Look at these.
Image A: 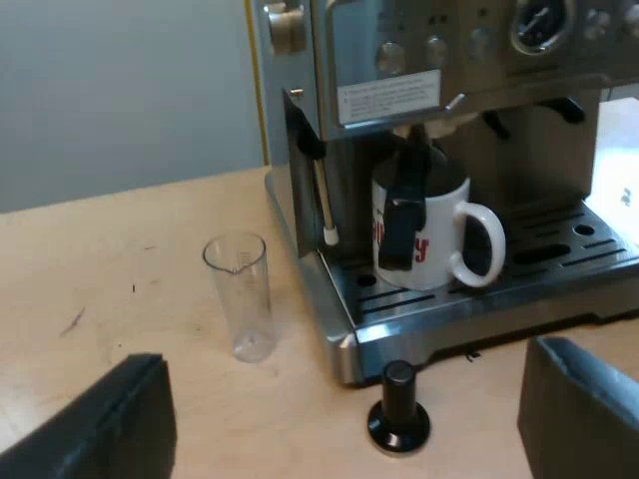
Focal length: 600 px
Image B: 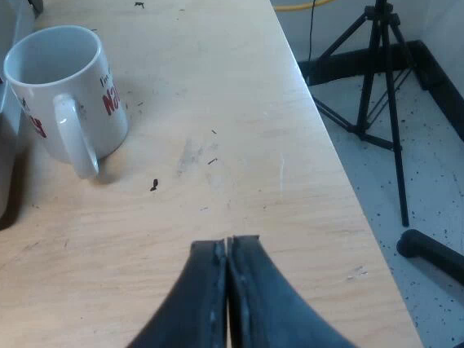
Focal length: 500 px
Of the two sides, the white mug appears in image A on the right.
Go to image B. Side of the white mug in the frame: left.
